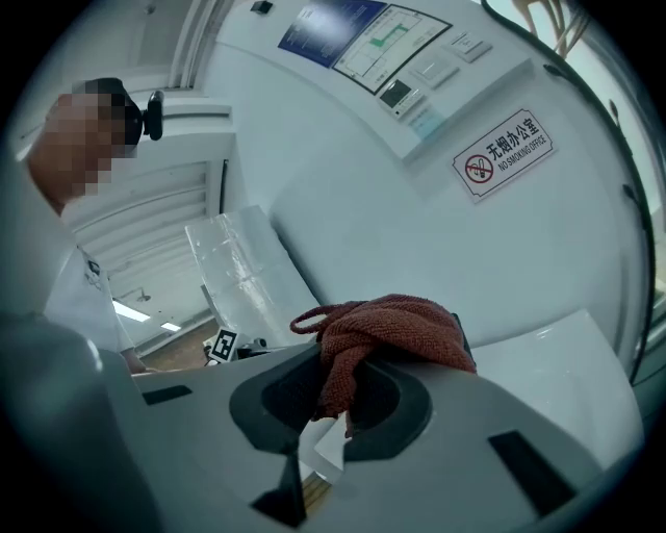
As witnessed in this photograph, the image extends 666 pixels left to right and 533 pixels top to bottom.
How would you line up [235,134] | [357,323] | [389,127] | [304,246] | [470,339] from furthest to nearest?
1. [235,134]
2. [304,246]
3. [470,339]
4. [389,127]
5. [357,323]

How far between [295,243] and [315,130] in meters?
0.494

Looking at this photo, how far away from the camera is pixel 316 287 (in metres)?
0.768

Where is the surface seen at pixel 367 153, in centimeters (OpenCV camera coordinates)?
(9.5, -32.7, 39.9)

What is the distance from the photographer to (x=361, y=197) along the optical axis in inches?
18.33

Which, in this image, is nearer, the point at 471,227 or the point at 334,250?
the point at 471,227

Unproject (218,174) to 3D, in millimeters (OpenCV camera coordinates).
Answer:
(-1012, -789, 1066)

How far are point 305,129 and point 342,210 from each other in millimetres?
360

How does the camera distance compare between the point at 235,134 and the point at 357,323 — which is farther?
the point at 235,134

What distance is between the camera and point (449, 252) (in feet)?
1.172

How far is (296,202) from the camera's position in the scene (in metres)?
0.653

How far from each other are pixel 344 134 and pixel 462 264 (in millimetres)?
511

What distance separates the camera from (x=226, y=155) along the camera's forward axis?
2.980ft

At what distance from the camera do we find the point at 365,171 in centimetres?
42.5

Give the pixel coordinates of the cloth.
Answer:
(380, 324)

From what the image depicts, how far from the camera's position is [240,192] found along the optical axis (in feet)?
3.233

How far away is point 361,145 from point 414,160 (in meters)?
0.167

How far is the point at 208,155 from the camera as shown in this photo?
2.649 feet
